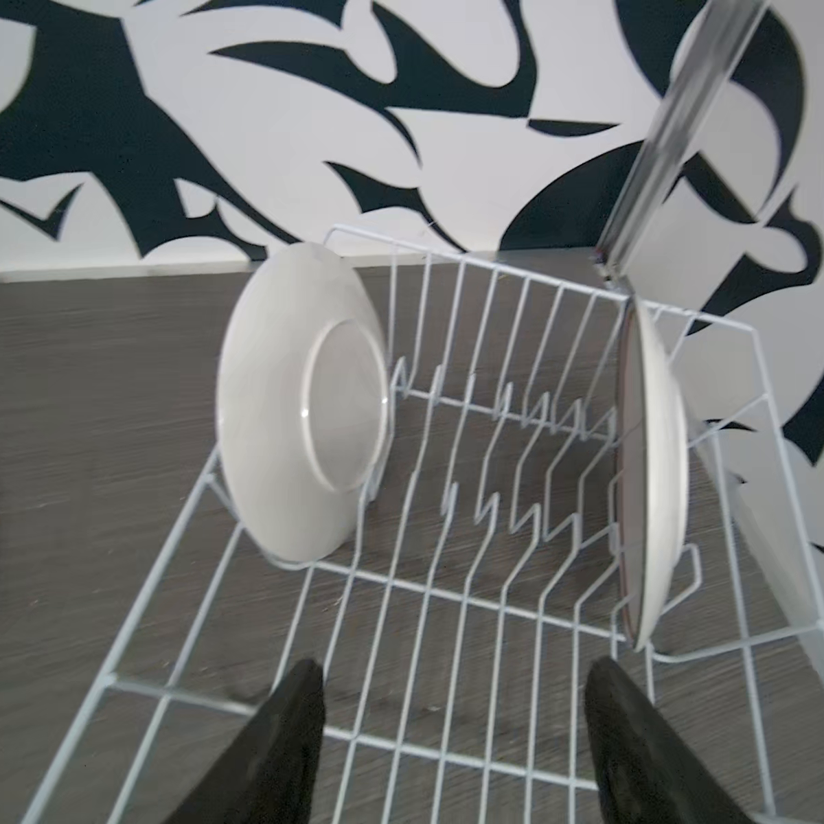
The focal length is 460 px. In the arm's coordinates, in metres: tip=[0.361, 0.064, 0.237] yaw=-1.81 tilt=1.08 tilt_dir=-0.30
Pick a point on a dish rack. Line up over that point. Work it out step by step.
Dish rack: pixel (498, 505)
Where the gripper would land: (410, 734)
Offset right in the picture ~ 0.060 m
Offset up in the picture ~ 0.141 m
Picture right, in the arm's axes = (cos(yaw), sin(yaw)) = (cos(-1.81), sin(-1.81)) = (-0.237, -0.972)
Picture up, in the arm's axes = (-sin(yaw), cos(yaw)) = (0.972, -0.237)
Move = offset right * picture right + offset up * picture up = 0.060 * (-0.237, -0.972) + 0.141 * (0.972, -0.237) = (0.123, -0.092) m
Target = tip + move = (0.361, 0.064) + (0.123, -0.092) = (0.484, -0.028) m
Length of the move = sqrt(0.123**2 + (-0.092)**2) = 0.154 m
Lined up already (within 0.02 m)? 0.154 >= 0.02, so no
